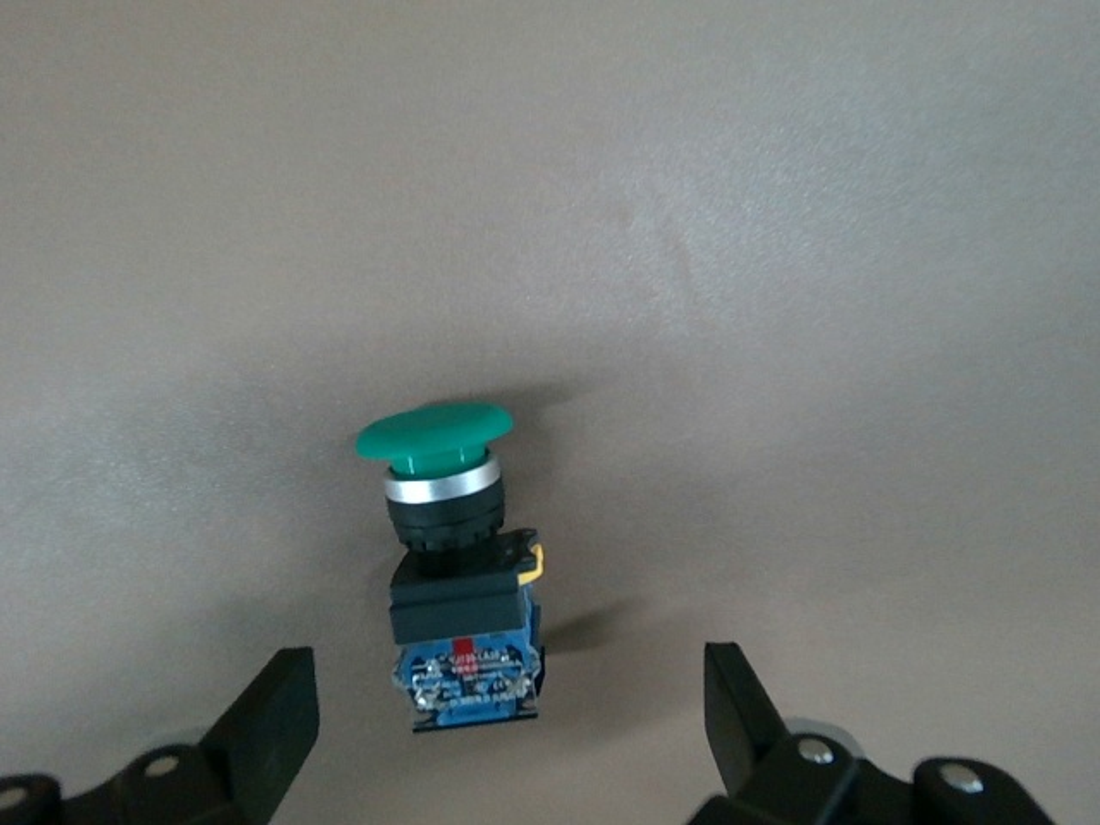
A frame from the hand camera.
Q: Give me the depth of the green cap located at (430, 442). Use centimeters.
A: 16.3 cm
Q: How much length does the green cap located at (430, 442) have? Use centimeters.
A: 3.6 cm
